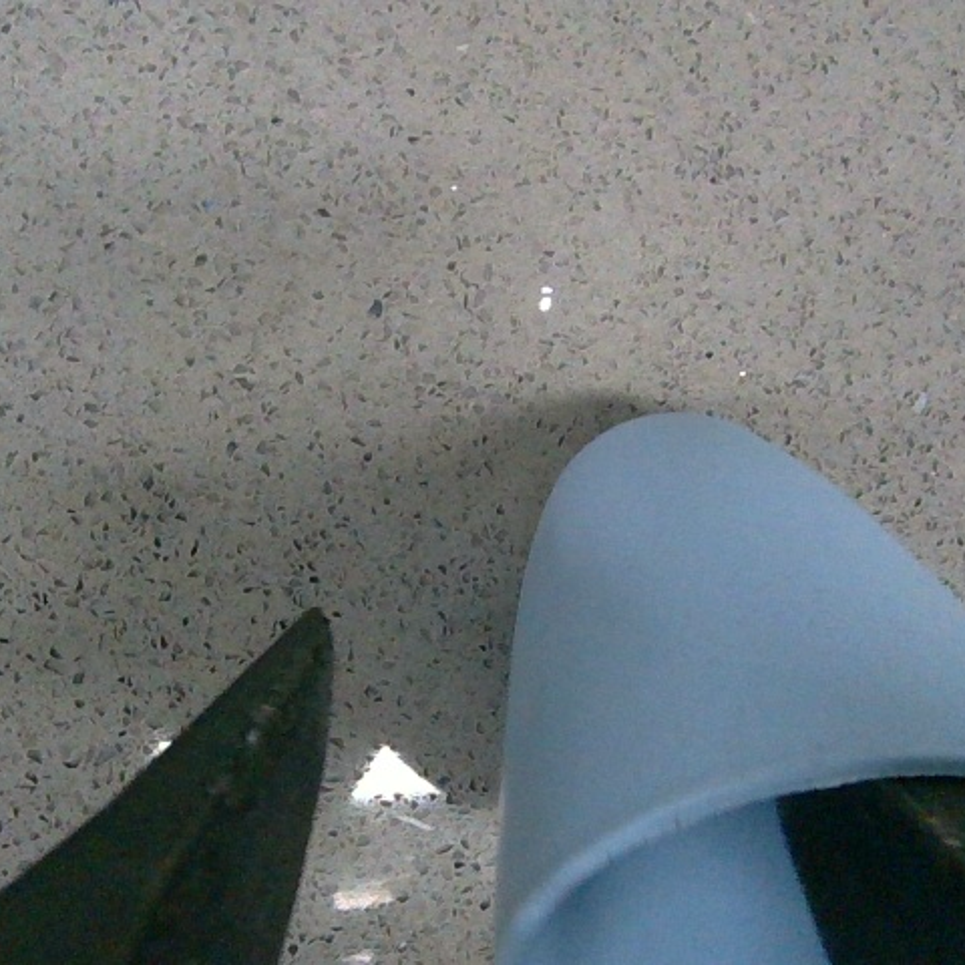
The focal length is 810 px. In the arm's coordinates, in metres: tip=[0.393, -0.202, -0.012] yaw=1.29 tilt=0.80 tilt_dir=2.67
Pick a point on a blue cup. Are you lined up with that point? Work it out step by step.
Blue cup: at (724, 644)
Spot straight below the gripper: (531, 663)
Gap right in the picture ~ 0.013 m
Gap up in the picture ~ 0.002 m
Picture right, in the arm's axes = (cos(yaw), sin(yaw)) = (cos(1.29), sin(1.29)) = (0.277, 0.961)
Picture up, in the arm's axes = (-sin(yaw), cos(yaw)) = (-0.961, 0.277)
Move = gap right * picture right + gap up * picture up = 0.013 * (0.277, 0.961) + 0.002 * (-0.961, 0.277) = (0.002, 0.013) m
Target = tip + move = (0.393, -0.202) + (0.002, 0.013) = (0.395, -0.189) m
Length of the move = sqrt(0.002**2 + 0.013**2) = 0.013 m
Lined up (within 0.02 m)? 0.013 < 0.02, so yes
